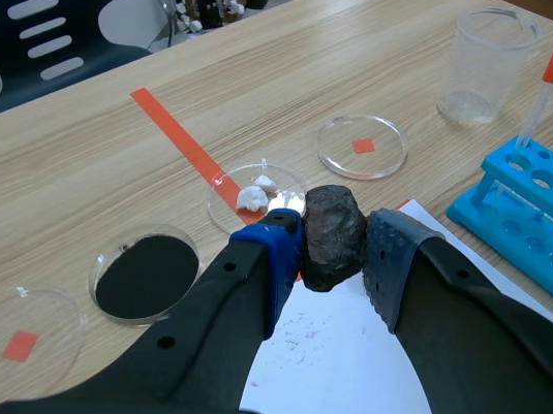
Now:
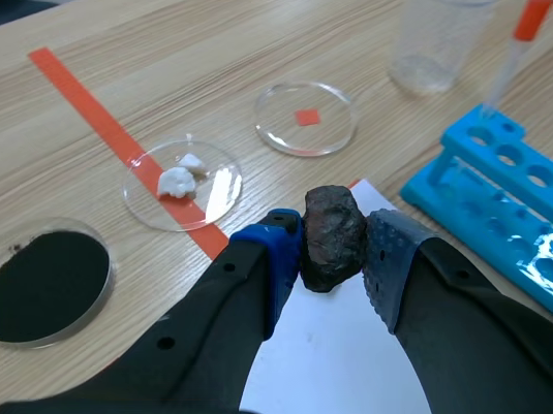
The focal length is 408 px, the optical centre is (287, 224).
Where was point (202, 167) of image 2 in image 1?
[273, 186]
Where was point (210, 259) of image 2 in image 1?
hidden
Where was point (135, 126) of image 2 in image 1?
[217, 152]
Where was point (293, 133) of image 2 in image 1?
[350, 159]
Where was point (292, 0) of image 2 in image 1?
[349, 44]
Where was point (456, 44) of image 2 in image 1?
[499, 82]
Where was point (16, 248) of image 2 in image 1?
[124, 247]
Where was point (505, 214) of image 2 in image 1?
[544, 232]
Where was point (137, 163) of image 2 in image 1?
[219, 182]
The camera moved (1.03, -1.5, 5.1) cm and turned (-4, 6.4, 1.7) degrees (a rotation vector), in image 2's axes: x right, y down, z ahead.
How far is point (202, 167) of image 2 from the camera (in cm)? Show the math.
Same point in image 1: (273, 186)
Lens distortion: small
Without the rotation = (273, 186) rotated by (4, -6.4, -1.7) degrees = (225, 158)
Shift in x = 225 - 202 = 23 px
Pixels from centre = 225 - 287 = -62 px
Depth = (focal length * move right - pixels from centre * move ahead) / shift = (408 * 1.03 - (-62) * 5.1) / 23 = (420.24 - (-316.2)) / 23 = 736.44 / 23 = 32.0 cm
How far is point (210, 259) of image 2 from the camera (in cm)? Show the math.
Same point in image 1: hidden, so can't triangulate
Depth by eye ~ 28.1 cm
